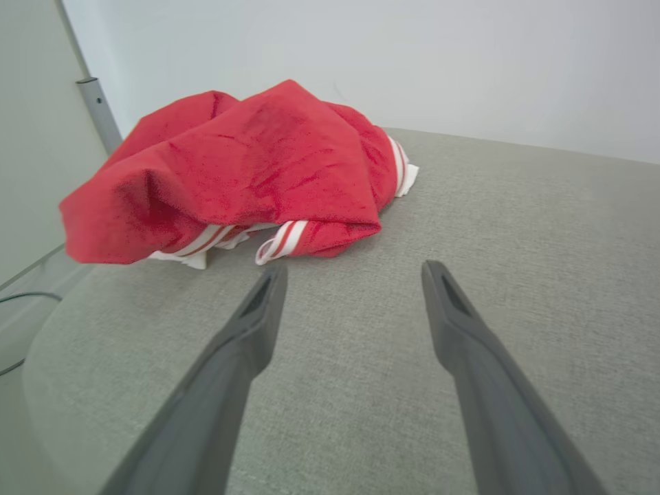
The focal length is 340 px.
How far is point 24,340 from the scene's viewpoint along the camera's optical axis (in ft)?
2.51

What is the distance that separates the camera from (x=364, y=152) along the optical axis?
29.6cm

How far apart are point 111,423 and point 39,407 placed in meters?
0.06

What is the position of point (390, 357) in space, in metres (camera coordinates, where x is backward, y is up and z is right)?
(-0.198, -0.067, 0.037)

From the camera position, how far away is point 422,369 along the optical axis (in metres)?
0.19

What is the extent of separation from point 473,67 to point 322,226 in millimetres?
501

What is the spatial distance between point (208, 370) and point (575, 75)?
0.68 metres

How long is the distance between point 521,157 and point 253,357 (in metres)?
0.41

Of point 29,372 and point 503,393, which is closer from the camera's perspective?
point 503,393

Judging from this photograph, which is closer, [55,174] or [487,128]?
[487,128]

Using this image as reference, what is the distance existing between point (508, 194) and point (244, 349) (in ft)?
1.02

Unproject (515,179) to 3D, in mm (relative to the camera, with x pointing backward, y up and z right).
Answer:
(-332, 70, 191)

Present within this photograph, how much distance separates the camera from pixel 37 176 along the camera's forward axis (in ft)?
2.46

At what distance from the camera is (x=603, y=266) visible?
22.9 centimetres

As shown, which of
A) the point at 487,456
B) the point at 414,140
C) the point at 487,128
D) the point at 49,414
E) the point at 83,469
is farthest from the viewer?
the point at 487,128

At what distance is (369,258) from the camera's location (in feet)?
0.85

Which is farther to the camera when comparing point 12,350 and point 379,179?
point 12,350

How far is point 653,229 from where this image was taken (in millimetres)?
253

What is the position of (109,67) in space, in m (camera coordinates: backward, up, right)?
(-0.841, 0.443, -0.539)

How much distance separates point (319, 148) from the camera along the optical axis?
0.812 feet

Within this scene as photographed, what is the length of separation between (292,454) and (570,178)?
0.36 metres

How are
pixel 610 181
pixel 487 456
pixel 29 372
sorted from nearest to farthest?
pixel 487 456 → pixel 29 372 → pixel 610 181

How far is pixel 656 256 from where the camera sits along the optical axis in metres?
0.23
